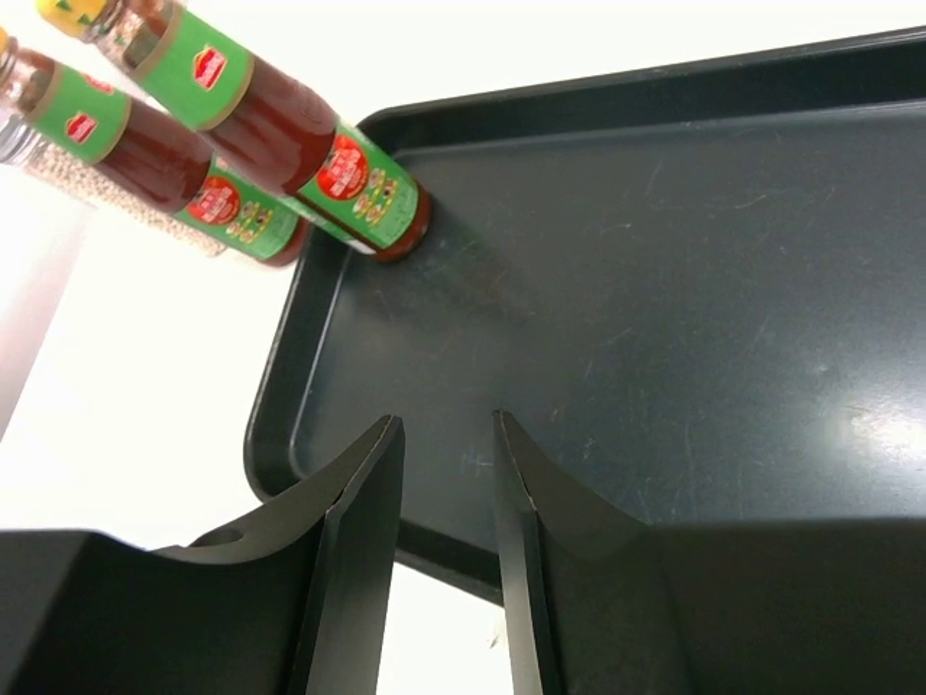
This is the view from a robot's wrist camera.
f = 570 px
How far is the tray at column 667, row 268 in front of your fingers, counting only the gripper's forward direction?
(A) 53 mm
(B) 108 mm

B

How big is the sideways gap from the hand to the tray at column 667, row 268, and which way?
(A) 95 mm left
(B) 95 mm right

B

